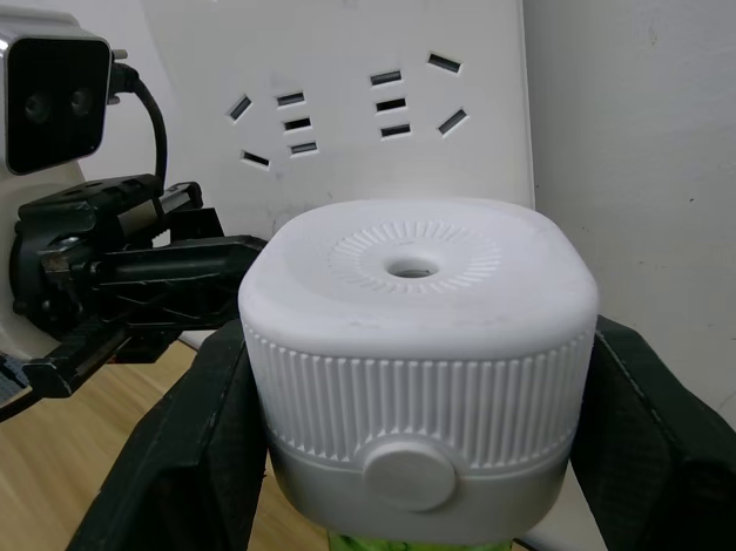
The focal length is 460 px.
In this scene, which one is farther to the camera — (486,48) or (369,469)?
(486,48)

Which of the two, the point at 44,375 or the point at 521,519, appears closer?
the point at 521,519

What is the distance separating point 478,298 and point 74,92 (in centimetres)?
13.9

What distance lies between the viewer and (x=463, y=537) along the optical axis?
0.071 meters

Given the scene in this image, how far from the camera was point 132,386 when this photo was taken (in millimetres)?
467

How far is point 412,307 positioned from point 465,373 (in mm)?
11

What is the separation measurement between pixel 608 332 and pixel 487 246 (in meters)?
0.025

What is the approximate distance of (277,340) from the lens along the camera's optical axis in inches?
2.48

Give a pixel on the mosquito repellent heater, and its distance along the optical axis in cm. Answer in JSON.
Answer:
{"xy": [417, 346], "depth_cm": 5.8}

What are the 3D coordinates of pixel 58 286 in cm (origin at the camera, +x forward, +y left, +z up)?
(13.6, 9.3, -0.3)

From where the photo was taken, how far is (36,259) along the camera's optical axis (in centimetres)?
13.5

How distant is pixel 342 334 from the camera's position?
0.197 ft

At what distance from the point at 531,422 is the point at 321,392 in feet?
0.096

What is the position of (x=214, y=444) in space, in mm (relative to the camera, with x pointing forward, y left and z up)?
(61, 20, -23)

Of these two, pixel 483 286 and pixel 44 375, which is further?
pixel 44 375

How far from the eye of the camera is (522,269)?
0.072m

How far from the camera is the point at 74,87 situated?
0.135 m

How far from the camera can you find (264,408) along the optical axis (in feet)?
0.239
